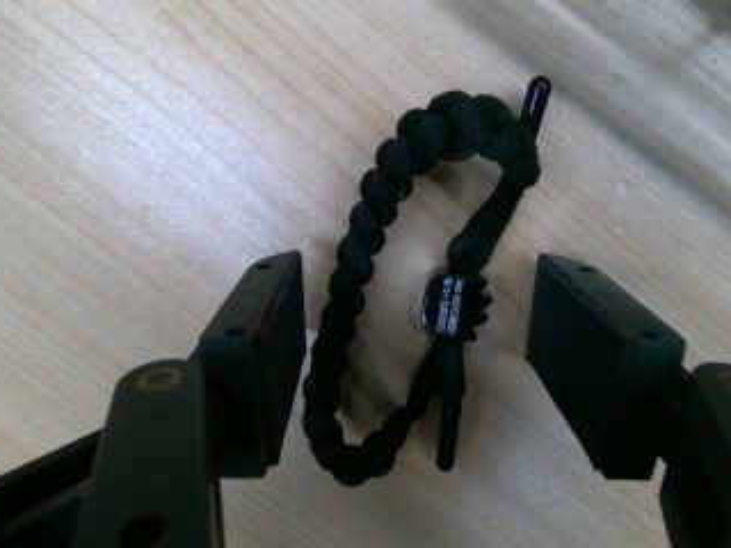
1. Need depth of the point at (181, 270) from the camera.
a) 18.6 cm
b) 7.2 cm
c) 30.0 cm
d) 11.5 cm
d
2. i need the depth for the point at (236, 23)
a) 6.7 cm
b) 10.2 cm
b
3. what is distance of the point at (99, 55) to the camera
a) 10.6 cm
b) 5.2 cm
a
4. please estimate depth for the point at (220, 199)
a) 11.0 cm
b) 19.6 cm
a
